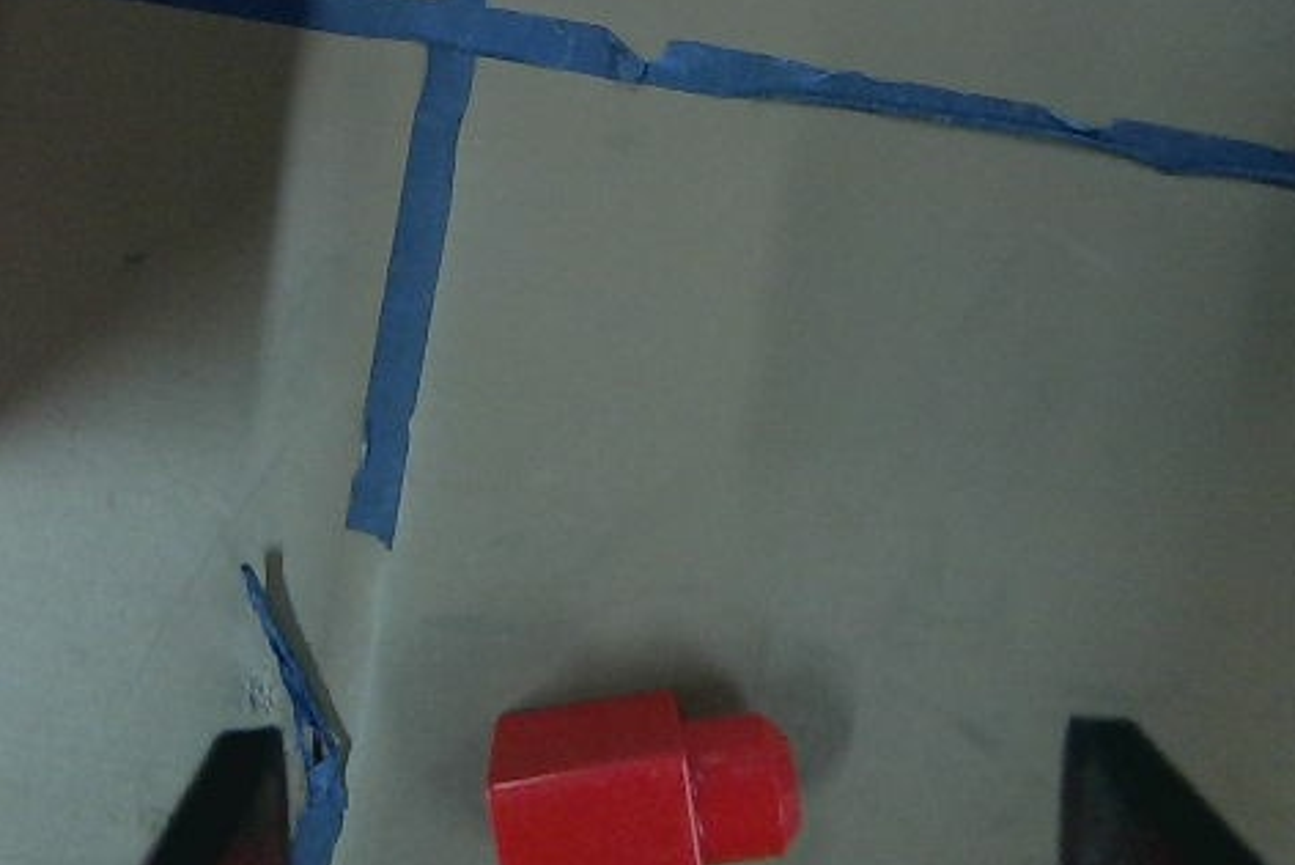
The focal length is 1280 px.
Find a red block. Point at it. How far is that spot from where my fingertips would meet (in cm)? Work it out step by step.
Where the fingertips would meet: at (667, 753), depth ≈ 16.0 cm
Red block: at (618, 800), depth ≈ 23.1 cm
Ahead = object depth − fingertip depth = 23.1 − 16.0 = 7.1 cm
Right of the fingertips ≈ -0.4 cm
Down from the fingertips ≈ 3.4 cm
Straight-line distance = √(ahead² + right² + down²) = √(7.1² + (-0.4)² + 3.4²) = 7.9 cm
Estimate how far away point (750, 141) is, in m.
0.252
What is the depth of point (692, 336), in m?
0.256
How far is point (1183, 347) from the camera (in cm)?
25.6
